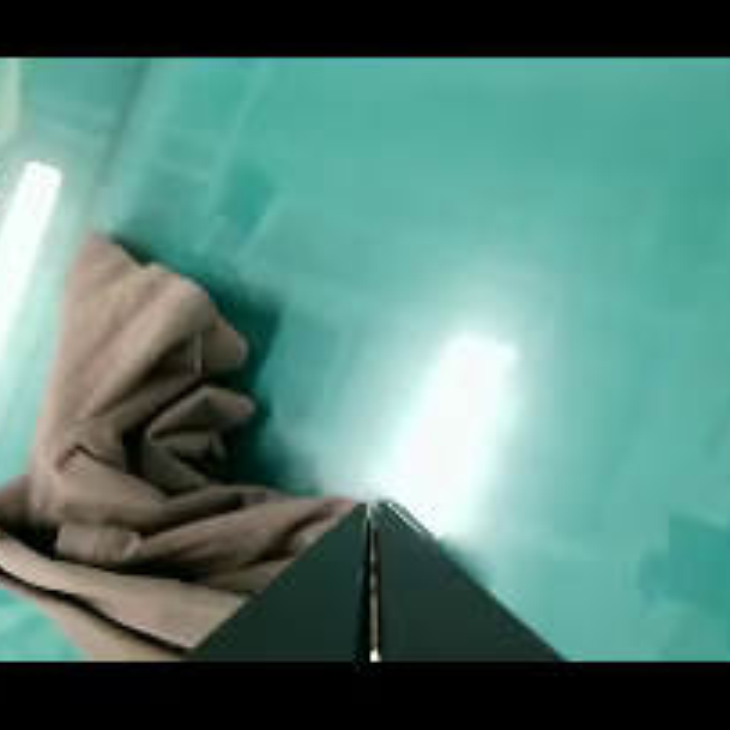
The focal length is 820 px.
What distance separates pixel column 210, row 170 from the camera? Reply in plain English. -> Looks like 56.2 cm.
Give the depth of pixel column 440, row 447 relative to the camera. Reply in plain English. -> Approximately 46.8 cm.
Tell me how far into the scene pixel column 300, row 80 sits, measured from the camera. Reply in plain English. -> The depth is 54.5 cm.
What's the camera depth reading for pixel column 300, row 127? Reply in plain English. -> It's roughly 53.9 cm from the lens.
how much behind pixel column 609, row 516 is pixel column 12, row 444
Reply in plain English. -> Roughly 17.2 cm.
